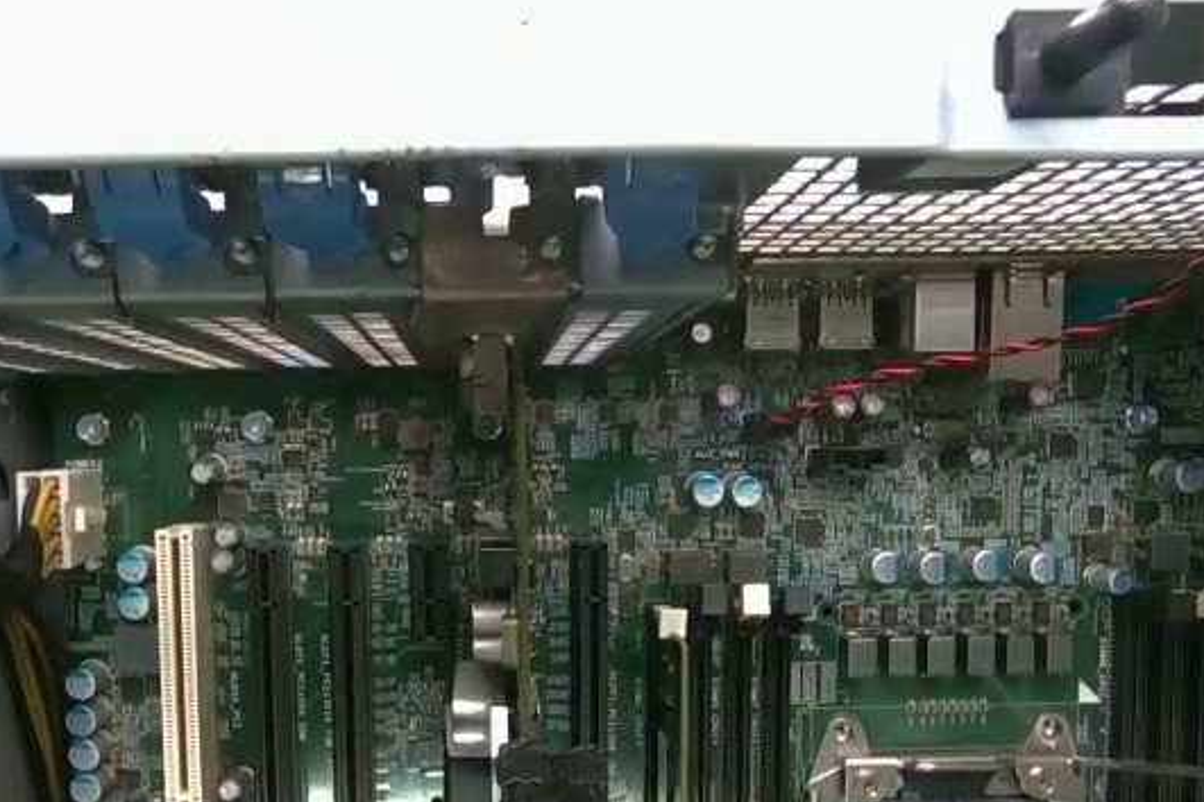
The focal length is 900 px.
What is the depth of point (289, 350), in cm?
18.0
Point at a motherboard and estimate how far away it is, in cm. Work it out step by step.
Pixel: (824, 630)
Edge pixels: (68, 607), (1115, 634)
Size in pixels = √((1115 − 68)² + (634 − 607)²) = 1047 px
True size ≈ 27.6 cm
Distance from the camera = focal length × true size / size in pixels = 900 × 27.6 / 1047 = 23.7 cm
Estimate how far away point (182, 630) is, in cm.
21.8
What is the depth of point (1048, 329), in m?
0.20
